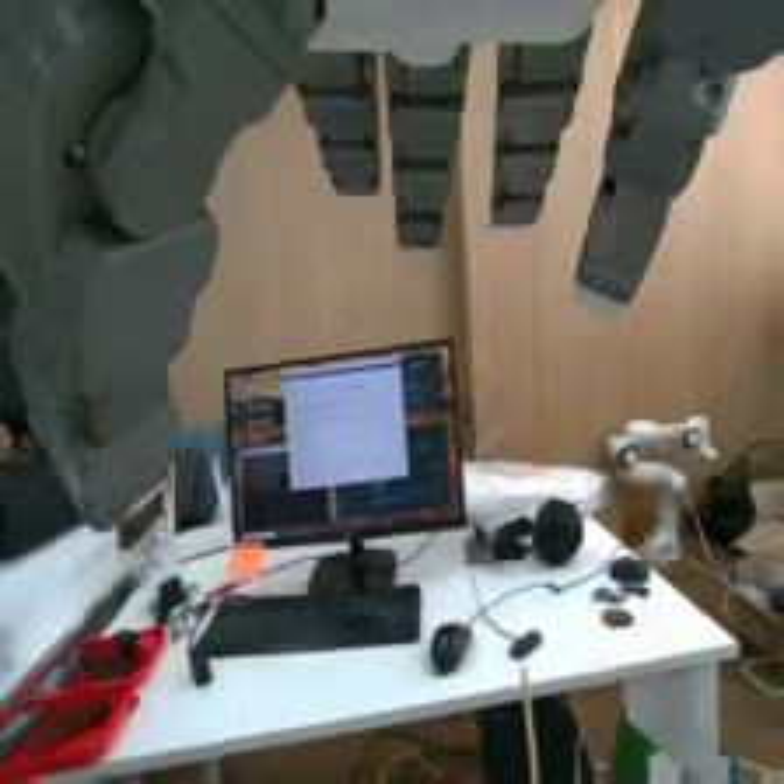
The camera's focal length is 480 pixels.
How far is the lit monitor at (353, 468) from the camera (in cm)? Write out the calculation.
True span ≈ 53.0 cm
Edge pixels: (231, 478), (461, 461)
Span in pixels = √((461 − 231)² + (478 − 461)²) = 231 px
Depth = focal length × true span / span in pixels = 480 × 53.0 / 231 = 110.1 cm
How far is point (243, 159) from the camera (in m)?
2.557
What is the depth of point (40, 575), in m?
1.033
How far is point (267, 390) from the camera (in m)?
1.112
